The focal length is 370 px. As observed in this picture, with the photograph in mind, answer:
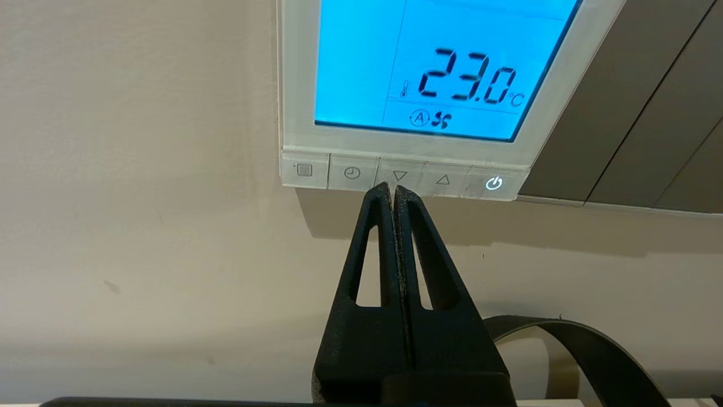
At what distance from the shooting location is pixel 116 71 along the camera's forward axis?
0.118 m

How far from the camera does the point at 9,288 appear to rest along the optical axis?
0.620 ft

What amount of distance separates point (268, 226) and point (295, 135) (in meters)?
0.063

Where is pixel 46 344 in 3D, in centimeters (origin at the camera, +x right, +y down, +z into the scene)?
(-19.8, 8.5, 22.8)

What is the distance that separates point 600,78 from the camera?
4.42 inches

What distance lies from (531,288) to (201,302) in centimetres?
18.8

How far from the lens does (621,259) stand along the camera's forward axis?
0.196m

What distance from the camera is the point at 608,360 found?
0.227 metres

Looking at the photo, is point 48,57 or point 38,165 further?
point 38,165

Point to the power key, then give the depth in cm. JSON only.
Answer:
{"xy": [493, 183], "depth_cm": 13.4}

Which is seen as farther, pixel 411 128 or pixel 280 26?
pixel 411 128

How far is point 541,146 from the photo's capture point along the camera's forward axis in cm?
12.5

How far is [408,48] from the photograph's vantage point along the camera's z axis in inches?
3.96

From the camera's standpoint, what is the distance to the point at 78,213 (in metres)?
0.157

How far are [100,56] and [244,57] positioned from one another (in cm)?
4.5

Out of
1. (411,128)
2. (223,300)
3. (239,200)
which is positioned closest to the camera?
(411,128)

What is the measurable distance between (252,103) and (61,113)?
0.066 meters

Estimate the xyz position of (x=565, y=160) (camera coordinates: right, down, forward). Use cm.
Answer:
(7.3, -1.7, 13.1)
